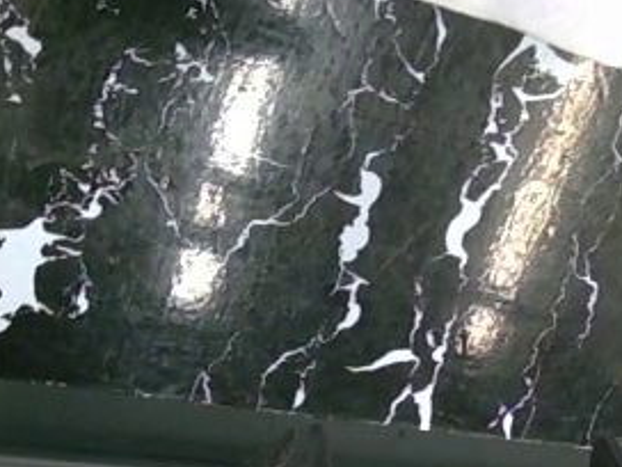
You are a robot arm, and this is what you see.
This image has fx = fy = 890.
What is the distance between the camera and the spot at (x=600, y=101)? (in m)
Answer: 0.264 m
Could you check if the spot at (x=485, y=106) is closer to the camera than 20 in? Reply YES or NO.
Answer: YES
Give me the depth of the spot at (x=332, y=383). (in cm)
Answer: 28.9 cm
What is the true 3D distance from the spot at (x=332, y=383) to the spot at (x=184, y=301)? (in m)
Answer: 0.056 m
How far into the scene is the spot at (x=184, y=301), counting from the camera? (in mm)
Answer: 266 mm
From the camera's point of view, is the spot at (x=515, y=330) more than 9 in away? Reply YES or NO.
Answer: YES
